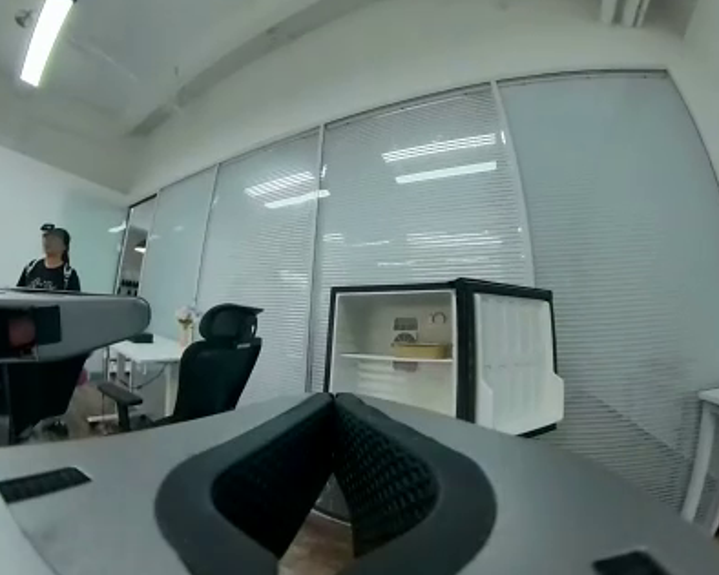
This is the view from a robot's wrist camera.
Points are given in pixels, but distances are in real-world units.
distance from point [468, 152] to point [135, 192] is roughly three hundred ninety-three centimetres
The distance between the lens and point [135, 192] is two hundred eighty-eight centimetres.
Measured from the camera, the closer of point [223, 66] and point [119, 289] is point [223, 66].
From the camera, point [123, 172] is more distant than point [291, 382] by one hundred thirty-two centimetres.
